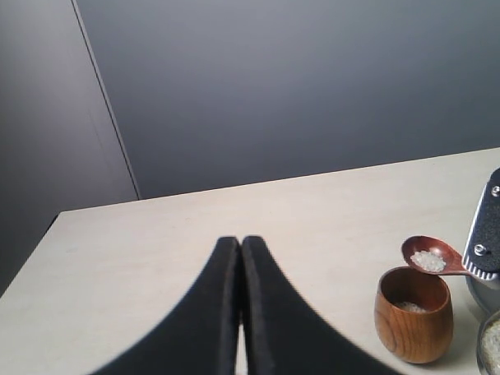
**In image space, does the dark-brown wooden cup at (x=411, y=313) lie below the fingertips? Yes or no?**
Yes

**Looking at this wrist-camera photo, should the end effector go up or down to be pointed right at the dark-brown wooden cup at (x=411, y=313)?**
down

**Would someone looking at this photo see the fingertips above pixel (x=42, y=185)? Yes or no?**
No

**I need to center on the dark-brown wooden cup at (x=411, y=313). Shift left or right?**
right

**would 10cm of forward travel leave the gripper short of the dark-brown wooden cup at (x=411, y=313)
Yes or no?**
Yes

